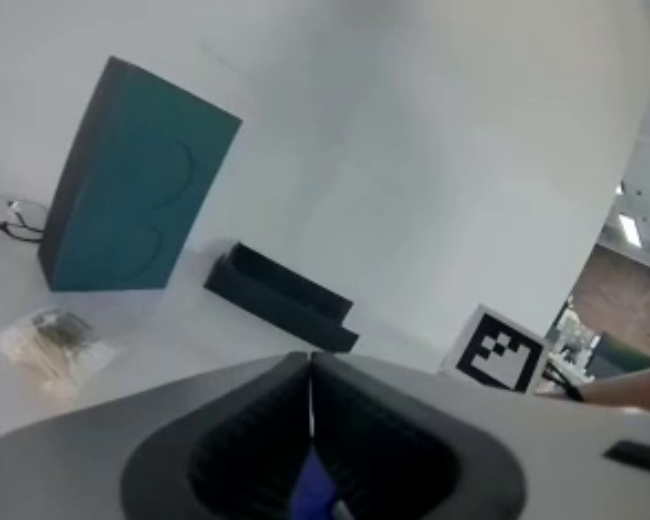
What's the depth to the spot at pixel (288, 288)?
About 60.6 cm.
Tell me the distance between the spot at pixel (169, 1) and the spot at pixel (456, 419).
About 55.6 cm.
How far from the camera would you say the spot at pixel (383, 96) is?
About 59.0 cm.
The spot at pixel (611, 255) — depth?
About 425.1 cm.
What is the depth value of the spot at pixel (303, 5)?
About 44.6 cm.
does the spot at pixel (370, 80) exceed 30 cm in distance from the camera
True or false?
True.
